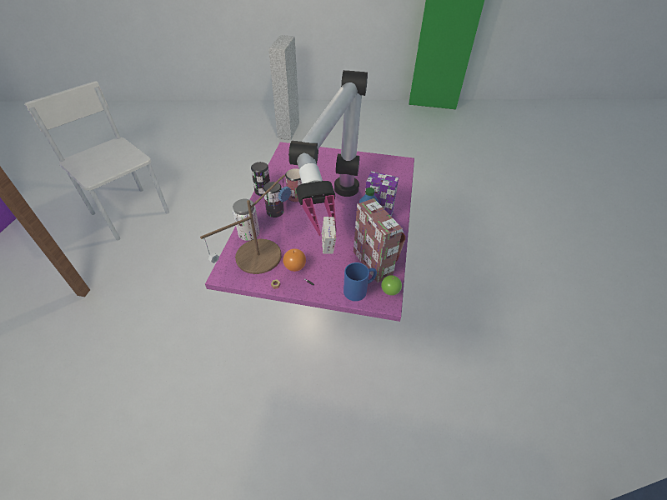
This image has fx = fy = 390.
the can near 273,201 observed depth = 1.39m
the jar near 242,213 depth from viewpoint = 1.27m
the mug near 357,287 depth from viewpoint = 1.15m
